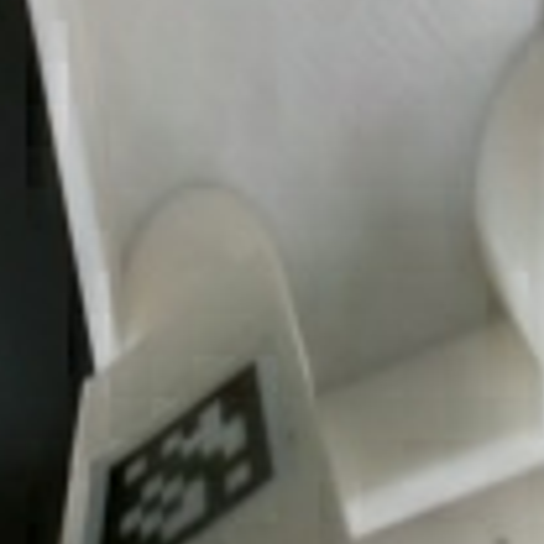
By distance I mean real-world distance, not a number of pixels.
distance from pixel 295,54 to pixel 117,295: 4.1 centimetres
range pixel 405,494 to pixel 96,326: 5.3 centimetres
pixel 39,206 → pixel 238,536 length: 8.1 centimetres
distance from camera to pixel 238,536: 8.2 centimetres
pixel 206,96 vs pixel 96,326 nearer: pixel 96,326
